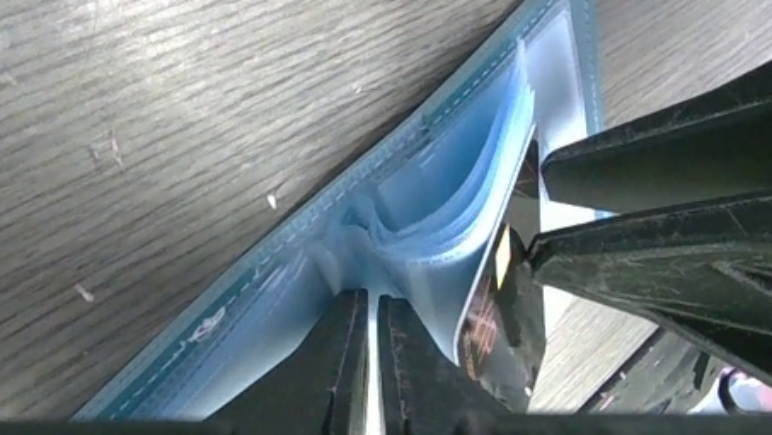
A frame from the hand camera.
In the direction the gripper is pointing, how far off is the card holder @ 409,173?
Answer: 0.014 m.
what sideways move puts the gripper in line with the card holder @ 409,173?
Answer: 0.009 m to the right.
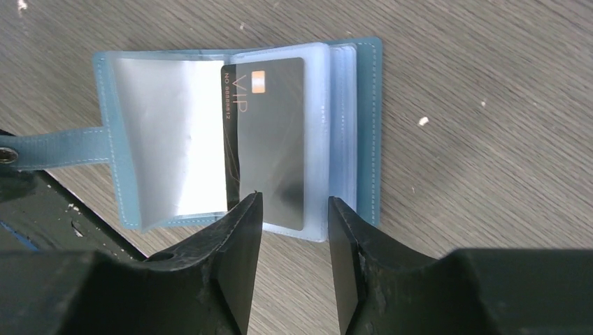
In the direction the gripper is pointing, how far off is the card @ 273,139?
Answer: 0.031 m.
what sideways move puts the gripper in line with the card @ 273,139?
Answer: 0.010 m to the left.
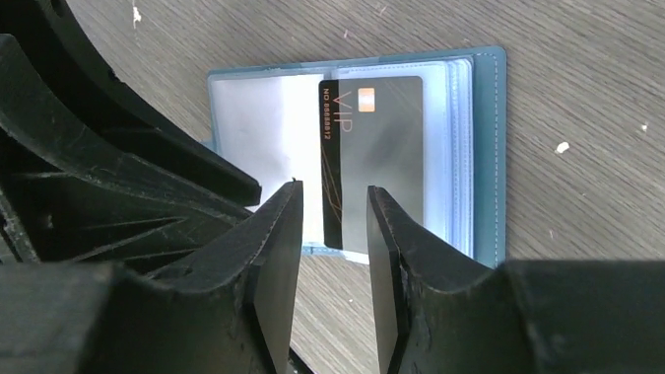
In the direction the gripper is pointing, how far off is the open card holder @ 488,154?
Answer: 0.033 m.
what sideways move puts the gripper in line with the open card holder @ 488,154?
Answer: 0.068 m to the right.
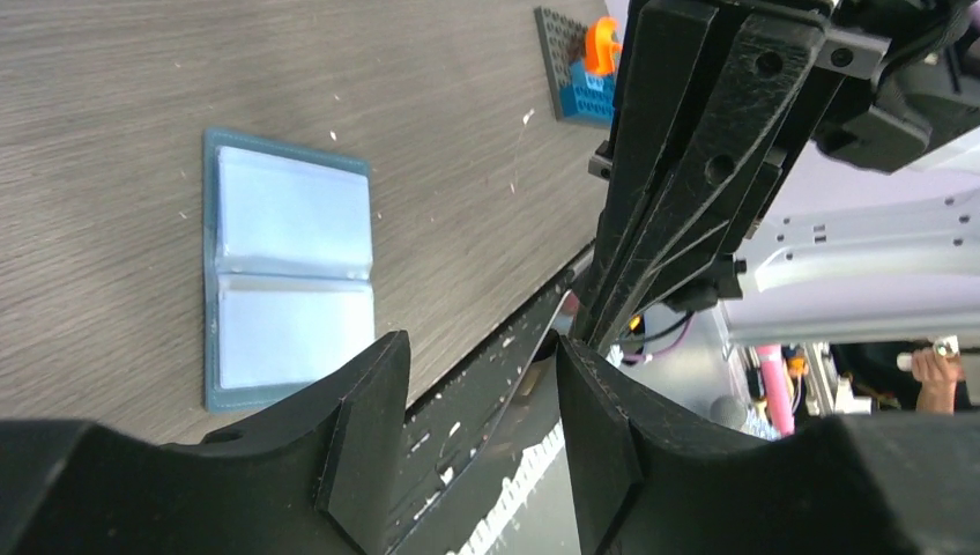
In the direction the gripper is pointing, how far off is the card holder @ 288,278?
Answer: 0.108 m.
what sideways move puts the gripper in line with the card holder?
Answer: 0.115 m to the left.
